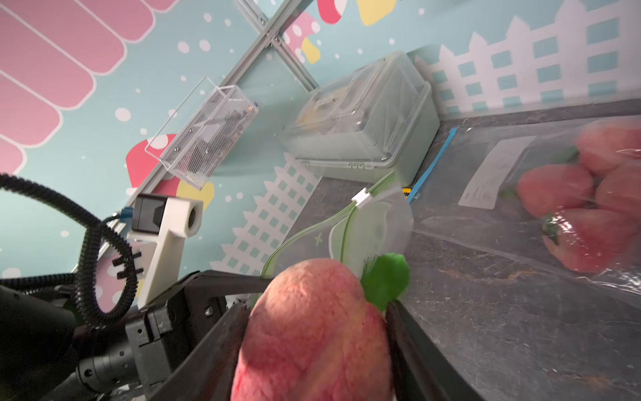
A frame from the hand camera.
How far is pixel [381, 315] from me, looking through this camera (millimeters)?
86
Determine whether pixel [307, 107] is positioned at a distance of less than 1000 mm from the camera. Write 1 for yes and 0 for no.
1
Which is closer to the camera if you compare pixel [551, 203] and pixel [55, 265]?
pixel [551, 203]
I'd like the distance from the camera to pixel [143, 69]. (in millimeters)
593
Which is the closer of the two, pixel [557, 355] or pixel [474, 291]?
pixel [557, 355]
Straight-line distance, pixel [143, 69] to pixel [381, 315] (millimeters)?
783
